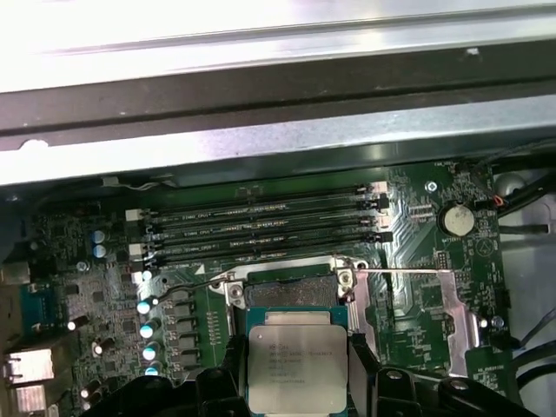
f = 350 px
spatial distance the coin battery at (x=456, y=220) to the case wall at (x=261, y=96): 7.7 in
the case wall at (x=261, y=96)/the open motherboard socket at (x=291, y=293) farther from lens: the open motherboard socket
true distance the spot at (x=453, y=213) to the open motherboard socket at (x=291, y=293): 4.6 in
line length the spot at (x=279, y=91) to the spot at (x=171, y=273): 7.0 in
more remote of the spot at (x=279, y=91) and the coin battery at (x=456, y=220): the coin battery at (x=456, y=220)
